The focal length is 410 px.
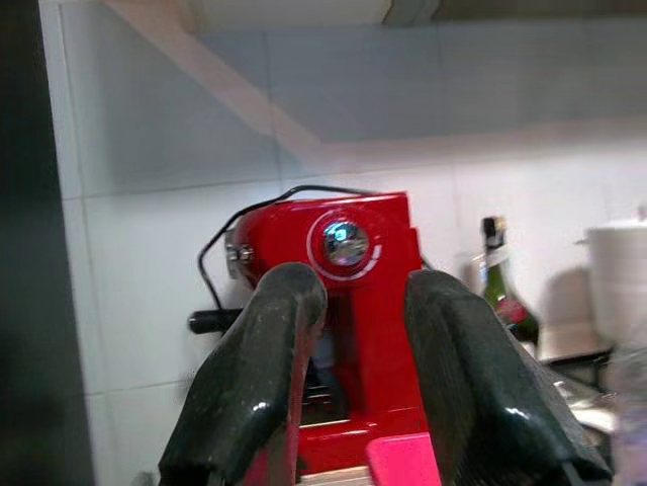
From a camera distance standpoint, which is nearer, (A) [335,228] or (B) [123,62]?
(A) [335,228]

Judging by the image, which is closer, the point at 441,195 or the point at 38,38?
the point at 38,38

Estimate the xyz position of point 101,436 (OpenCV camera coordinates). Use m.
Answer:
(-0.317, 0.276, 0.584)

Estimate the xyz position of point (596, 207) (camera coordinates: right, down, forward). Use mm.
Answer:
(487, -64, 727)

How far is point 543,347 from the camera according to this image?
661mm

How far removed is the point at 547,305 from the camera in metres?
0.686

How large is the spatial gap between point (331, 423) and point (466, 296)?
1.366ft

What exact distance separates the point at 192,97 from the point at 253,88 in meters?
0.091

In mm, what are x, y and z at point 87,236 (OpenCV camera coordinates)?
(-337, -10, 584)

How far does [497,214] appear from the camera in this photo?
0.685 m

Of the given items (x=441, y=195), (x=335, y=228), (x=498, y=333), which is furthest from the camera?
(x=441, y=195)

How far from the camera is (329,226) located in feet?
1.371

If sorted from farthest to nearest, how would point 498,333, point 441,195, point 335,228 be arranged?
1. point 441,195
2. point 335,228
3. point 498,333

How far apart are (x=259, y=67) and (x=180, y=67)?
116mm

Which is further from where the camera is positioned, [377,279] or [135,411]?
[135,411]

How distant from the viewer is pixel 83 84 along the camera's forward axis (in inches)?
23.05

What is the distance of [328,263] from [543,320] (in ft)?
1.513

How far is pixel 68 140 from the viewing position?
0.582m

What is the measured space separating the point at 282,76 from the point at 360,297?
0.385 meters

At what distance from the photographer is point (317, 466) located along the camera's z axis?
422mm

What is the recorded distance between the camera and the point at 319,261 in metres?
0.420

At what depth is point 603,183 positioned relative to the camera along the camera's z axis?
740 mm

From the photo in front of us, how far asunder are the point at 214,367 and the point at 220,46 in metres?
0.652
